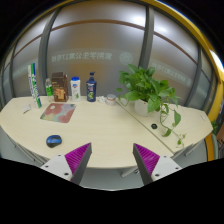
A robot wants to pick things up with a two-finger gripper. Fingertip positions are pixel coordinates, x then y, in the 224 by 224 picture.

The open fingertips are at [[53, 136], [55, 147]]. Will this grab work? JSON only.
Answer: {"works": true}

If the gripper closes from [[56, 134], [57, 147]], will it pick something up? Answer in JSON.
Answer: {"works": true}

